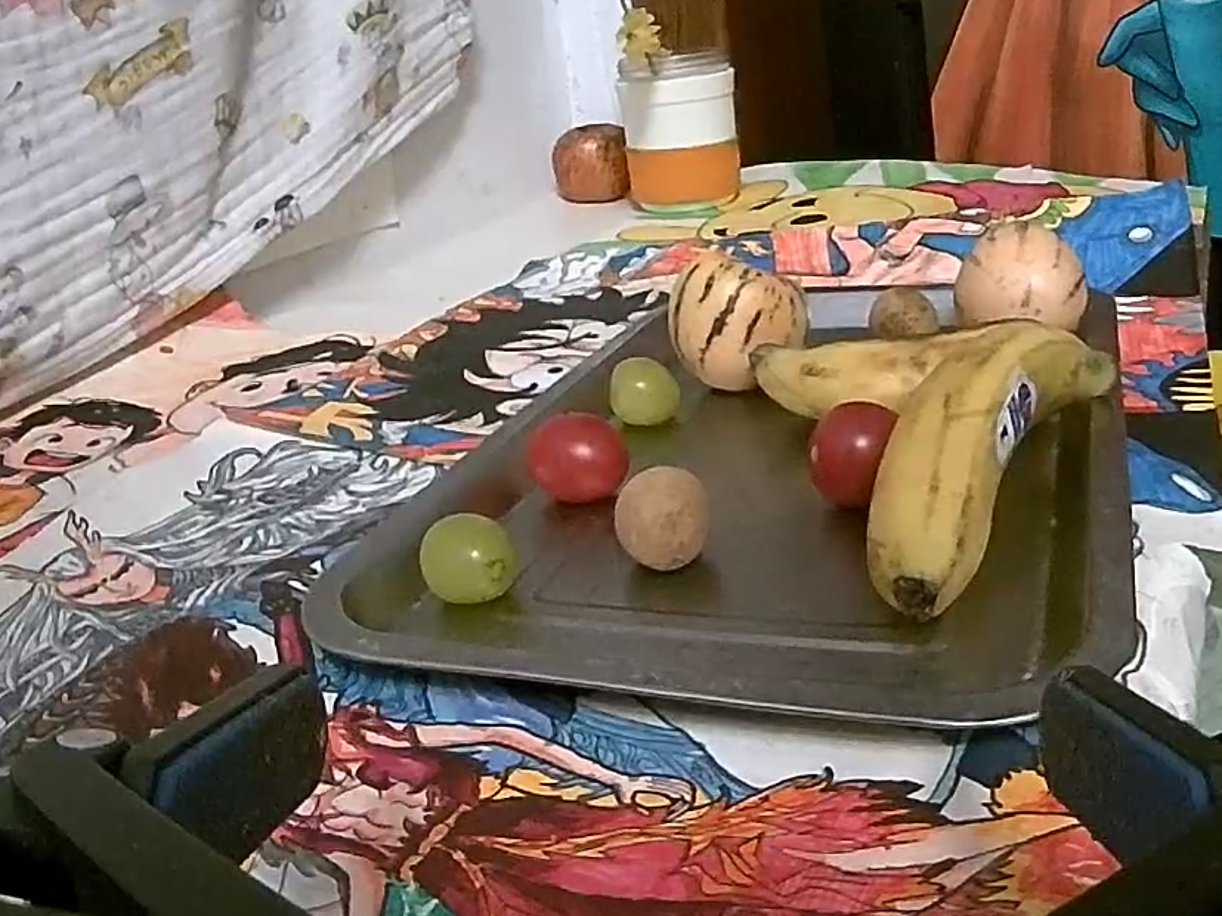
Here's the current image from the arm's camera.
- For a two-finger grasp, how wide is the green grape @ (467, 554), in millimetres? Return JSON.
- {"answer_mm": 25}
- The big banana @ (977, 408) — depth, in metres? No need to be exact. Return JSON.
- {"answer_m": 0.28}
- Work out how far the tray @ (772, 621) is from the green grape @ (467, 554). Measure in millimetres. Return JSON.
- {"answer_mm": 81}
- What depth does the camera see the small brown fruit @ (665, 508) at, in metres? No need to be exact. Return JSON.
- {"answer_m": 0.29}
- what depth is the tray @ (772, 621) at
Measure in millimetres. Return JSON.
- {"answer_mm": 268}
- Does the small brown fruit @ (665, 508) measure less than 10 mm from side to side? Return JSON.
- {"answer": false}
